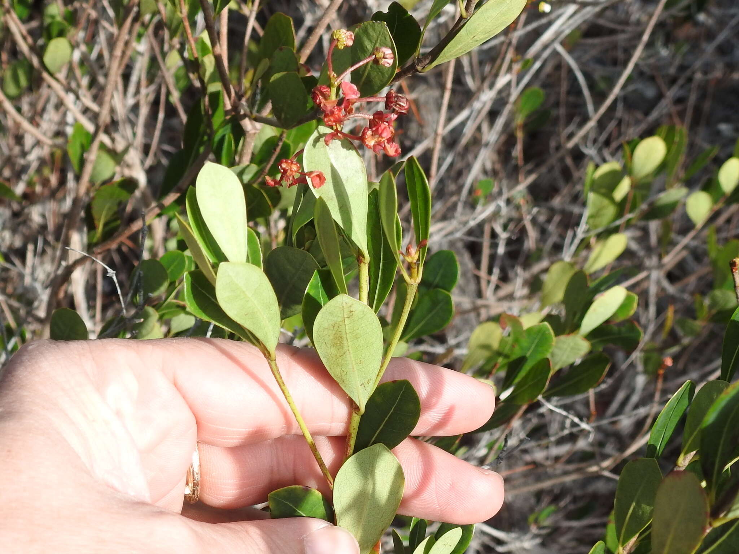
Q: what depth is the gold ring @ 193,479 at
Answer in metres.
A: Roughly 0.246 m.
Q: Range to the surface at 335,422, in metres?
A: Roughly 0.242 m.
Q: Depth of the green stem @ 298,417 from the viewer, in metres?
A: Roughly 0.184 m.
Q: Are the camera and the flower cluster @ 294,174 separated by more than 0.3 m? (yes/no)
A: No.
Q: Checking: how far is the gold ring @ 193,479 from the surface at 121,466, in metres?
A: Roughly 0.035 m.
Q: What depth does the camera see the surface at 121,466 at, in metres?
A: Roughly 0.214 m.
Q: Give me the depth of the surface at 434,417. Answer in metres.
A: Roughly 0.241 m.
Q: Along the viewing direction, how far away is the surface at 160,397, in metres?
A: Roughly 0.225 m.
